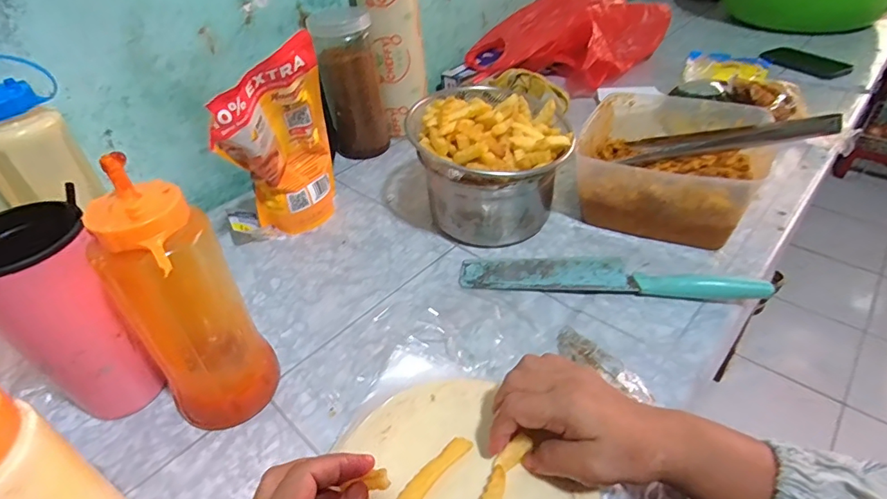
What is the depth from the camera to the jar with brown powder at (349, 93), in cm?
74.4
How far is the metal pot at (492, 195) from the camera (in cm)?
58.5
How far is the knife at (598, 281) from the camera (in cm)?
51.5
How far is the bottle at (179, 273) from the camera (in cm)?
37.0
